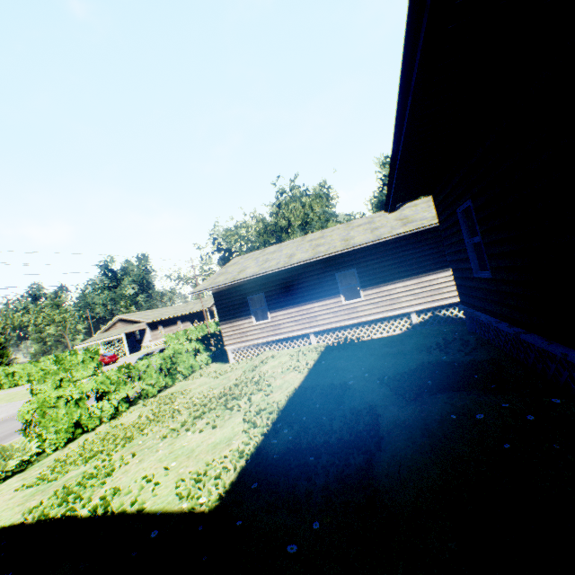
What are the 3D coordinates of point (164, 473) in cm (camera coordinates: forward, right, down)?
(477, -204, 308)

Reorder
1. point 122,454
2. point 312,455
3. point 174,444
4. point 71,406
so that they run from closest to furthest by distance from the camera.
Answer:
point 312,455
point 174,444
point 122,454
point 71,406

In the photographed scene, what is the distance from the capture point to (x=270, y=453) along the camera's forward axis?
450cm

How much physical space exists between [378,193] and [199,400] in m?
78.0

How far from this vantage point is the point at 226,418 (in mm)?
6422

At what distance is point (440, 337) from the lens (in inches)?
334

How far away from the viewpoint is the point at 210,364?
60.5 ft

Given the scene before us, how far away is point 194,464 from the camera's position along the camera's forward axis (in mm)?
4734

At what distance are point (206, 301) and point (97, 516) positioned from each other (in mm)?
56224

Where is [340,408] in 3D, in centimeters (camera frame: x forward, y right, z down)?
(544, 101, 229)

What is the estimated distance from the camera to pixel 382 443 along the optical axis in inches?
158

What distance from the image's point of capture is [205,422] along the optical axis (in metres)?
6.52

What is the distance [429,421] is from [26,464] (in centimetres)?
1147

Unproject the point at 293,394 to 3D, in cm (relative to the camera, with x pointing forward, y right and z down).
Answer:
(673, 14, 251)

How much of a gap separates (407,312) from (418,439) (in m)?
10.5

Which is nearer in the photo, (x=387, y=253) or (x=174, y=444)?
(x=174, y=444)

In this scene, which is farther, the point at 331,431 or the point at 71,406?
the point at 71,406

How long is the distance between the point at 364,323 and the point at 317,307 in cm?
244

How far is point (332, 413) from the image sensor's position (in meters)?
5.30

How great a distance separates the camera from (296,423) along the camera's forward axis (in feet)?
17.4

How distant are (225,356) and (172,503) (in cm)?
1672

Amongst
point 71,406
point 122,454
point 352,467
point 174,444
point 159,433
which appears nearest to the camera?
point 352,467

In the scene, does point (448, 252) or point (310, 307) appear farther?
point (310, 307)
